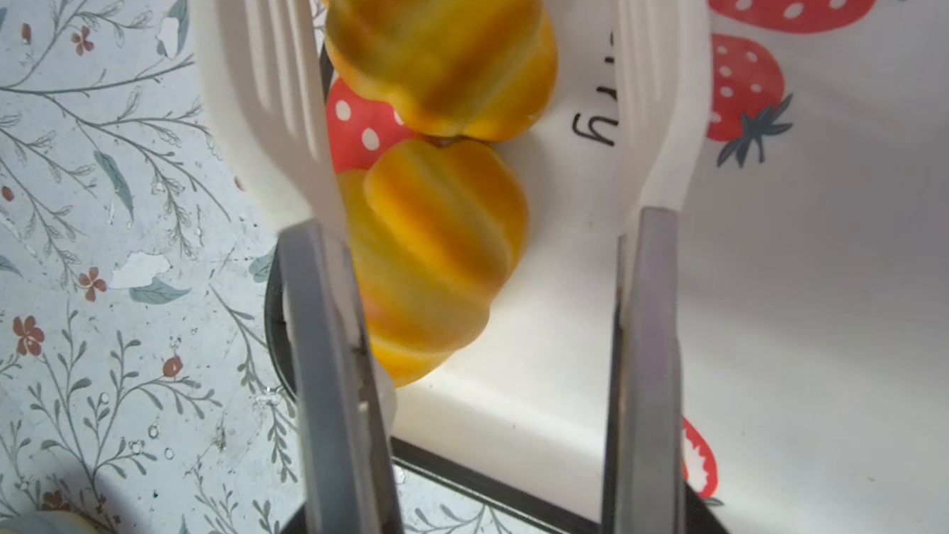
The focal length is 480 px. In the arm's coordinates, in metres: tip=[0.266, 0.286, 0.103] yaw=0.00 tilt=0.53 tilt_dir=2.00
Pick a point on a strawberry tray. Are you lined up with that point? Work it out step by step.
Strawberry tray: at (935, 264)
Where the gripper would land: (552, 366)
Gap right in the image: about 0.121 m
Gap up in the image: about 0.037 m
Image right, in the arm's axes = (cos(yaw), sin(yaw)) = (cos(0.00), sin(0.00)) = (1.000, 0.000)
Image up, in the arm's axes = (-sin(yaw), cos(yaw)) = (0.000, 1.000)
Move = gap right * image right + gap up * image up = 0.121 * (1.000, 0.000) + 0.037 * (0.000, 1.000) = (0.121, 0.037) m
Target = tip + move = (0.266, 0.286) + (0.121, 0.037) = (0.387, 0.323) m
Distance to move = sqrt(0.121^2 + 0.037^2) = 0.127 m
Lined up (within 0.02 m)? 0.127 >= 0.02, so no
